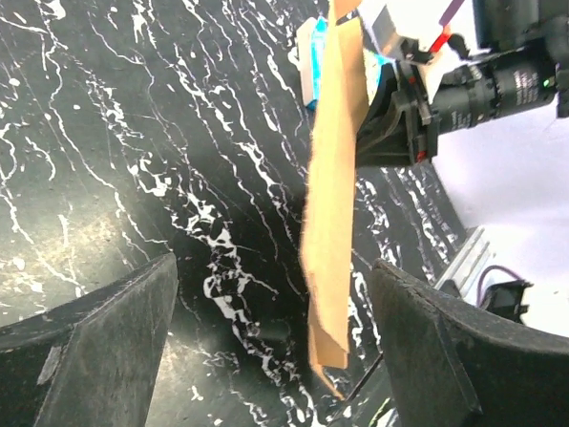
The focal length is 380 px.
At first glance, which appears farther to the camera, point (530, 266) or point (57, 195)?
point (530, 266)

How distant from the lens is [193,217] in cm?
37.9

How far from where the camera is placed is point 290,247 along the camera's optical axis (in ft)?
1.474

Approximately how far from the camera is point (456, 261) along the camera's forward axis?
68.7 centimetres

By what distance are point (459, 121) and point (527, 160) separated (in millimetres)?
415

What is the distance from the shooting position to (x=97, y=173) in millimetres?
331

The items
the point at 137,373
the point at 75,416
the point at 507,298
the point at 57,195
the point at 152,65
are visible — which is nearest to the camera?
the point at 75,416

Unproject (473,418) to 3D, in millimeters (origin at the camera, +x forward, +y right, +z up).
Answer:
(72, 36, -40)

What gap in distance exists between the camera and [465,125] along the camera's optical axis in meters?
0.365

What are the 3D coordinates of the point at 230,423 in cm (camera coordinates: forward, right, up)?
(34.7, -5.1, -19.8)

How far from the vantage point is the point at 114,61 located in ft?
1.209

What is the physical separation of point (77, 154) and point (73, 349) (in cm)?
29.8

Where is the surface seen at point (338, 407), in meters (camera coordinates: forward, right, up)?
(0.431, 0.063, -0.225)

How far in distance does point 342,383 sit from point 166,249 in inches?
10.41

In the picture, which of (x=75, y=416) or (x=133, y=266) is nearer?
(x=75, y=416)

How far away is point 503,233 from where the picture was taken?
757 mm

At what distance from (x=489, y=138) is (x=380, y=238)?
1.063ft

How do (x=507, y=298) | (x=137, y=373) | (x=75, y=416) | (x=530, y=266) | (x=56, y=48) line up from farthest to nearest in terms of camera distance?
(x=530, y=266)
(x=507, y=298)
(x=56, y=48)
(x=137, y=373)
(x=75, y=416)

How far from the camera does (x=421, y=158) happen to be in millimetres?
401

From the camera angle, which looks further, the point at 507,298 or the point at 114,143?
the point at 507,298

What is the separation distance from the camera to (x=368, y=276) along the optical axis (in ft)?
1.722

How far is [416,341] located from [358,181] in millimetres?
479

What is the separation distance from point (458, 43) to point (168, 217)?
310 mm
